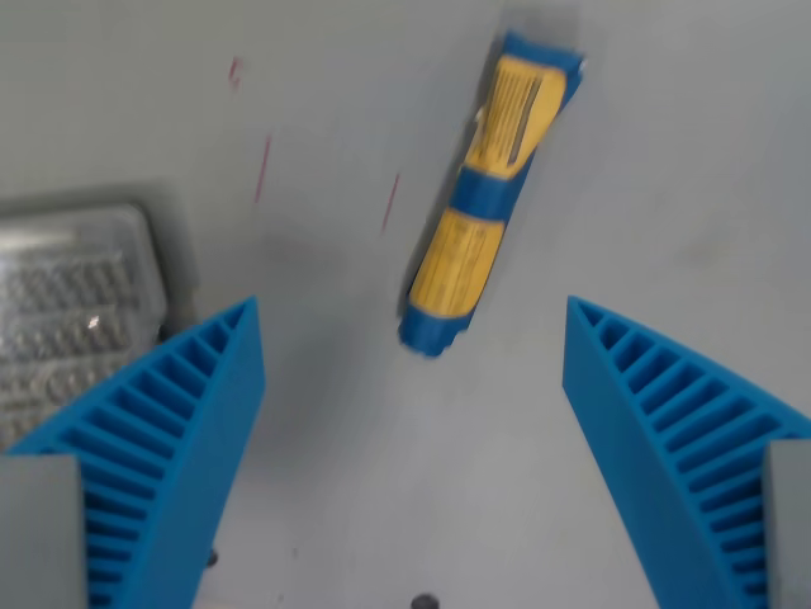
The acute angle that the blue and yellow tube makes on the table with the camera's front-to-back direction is 22 degrees.
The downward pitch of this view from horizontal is 68 degrees.
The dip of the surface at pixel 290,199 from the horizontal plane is 0 degrees.
